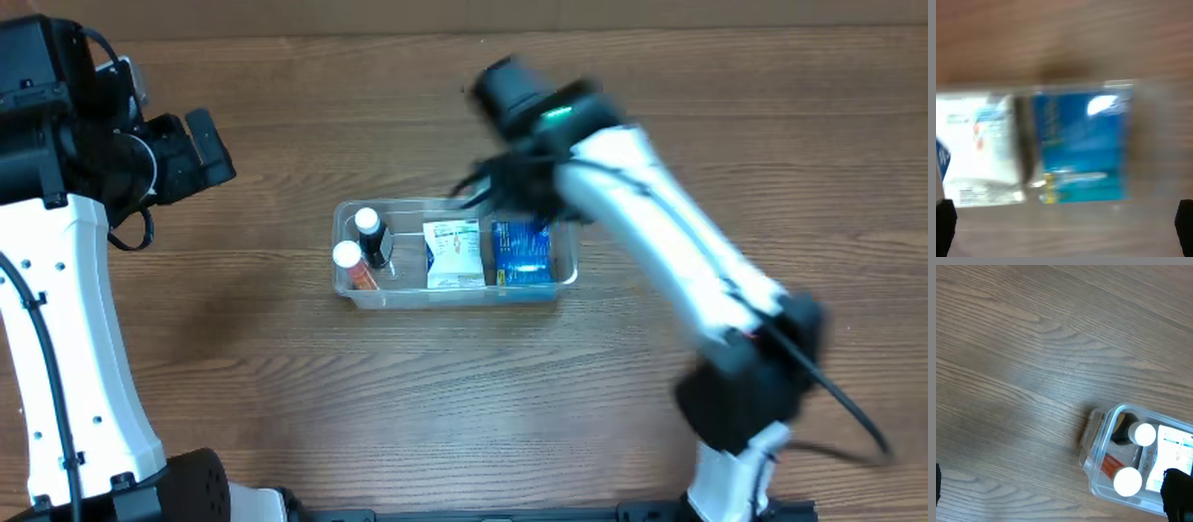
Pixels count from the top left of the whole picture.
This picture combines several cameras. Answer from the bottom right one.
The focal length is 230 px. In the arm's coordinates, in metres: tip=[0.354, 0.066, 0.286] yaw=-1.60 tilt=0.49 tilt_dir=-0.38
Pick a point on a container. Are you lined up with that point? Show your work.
Container: pixel (1096, 446)
Spot straight below the gripper: (1017, 414)
Gap right in the image ≈ 0.109 m
Gap up in the image ≈ -0.041 m
Image right, in the arm's axes = (cos(yaw), sin(yaw)) = (cos(-1.60), sin(-1.60)) = (-0.029, -1.000)
Image up, in the arm's axes = (-sin(yaw), cos(yaw)) = (1.000, -0.029)
Move = gap right * image right + gap up * image up = 0.109 * (-0.029, -1.000) + (-0.041) * (1.000, -0.029) = (-0.044, -0.108) m
Goal = tip + move = (0.354, 0.066) + (-0.044, -0.108) = (0.310, -0.042) m
Length of the move = sqrt((-0.044)^2 + (-0.108)^2) = 0.117 m
Lined up (within 0.02 m)? 0.117 >= 0.02, so no
